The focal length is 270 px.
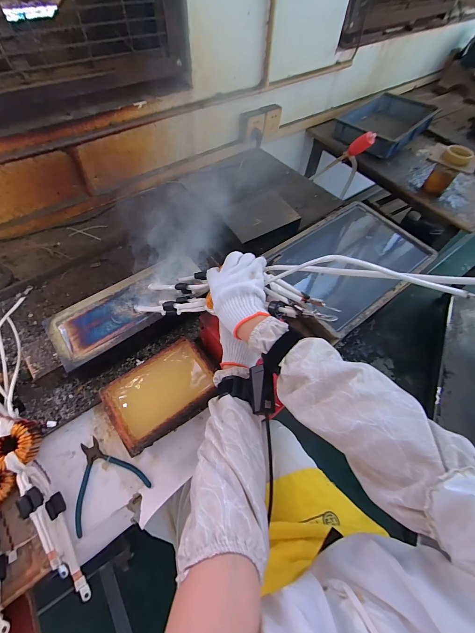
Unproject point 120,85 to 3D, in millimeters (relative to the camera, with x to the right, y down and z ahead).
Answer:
(-318, -626, 729)

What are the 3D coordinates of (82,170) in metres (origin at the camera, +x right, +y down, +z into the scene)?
(-0.468, -0.440, 0.808)

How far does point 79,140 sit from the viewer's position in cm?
74.1

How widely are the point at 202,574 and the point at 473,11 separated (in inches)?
104.57

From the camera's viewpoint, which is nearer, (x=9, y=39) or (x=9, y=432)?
(x=9, y=432)

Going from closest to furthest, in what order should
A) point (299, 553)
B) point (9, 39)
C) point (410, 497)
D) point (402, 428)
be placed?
point (410, 497) < point (402, 428) < point (299, 553) < point (9, 39)

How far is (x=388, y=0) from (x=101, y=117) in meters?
1.34

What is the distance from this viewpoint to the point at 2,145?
654 millimetres

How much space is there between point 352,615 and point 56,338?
1.953ft

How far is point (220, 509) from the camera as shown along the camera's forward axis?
261 mm

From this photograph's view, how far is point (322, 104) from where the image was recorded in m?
1.23

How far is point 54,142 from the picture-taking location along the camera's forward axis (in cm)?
71.4

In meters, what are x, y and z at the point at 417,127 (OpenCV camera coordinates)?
(0.780, -0.820, 1.165)

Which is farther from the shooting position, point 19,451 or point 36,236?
point 36,236

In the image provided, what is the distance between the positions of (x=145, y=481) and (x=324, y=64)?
1.54m

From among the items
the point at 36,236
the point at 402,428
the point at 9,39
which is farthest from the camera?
the point at 36,236

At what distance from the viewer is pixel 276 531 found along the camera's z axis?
1.599 ft

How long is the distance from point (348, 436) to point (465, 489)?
0.294 feet

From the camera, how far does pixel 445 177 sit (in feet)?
3.31

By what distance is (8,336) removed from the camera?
2.056 ft

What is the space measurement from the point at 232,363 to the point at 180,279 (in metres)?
0.26

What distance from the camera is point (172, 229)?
25.44 inches

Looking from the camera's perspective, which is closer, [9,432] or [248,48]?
[9,432]
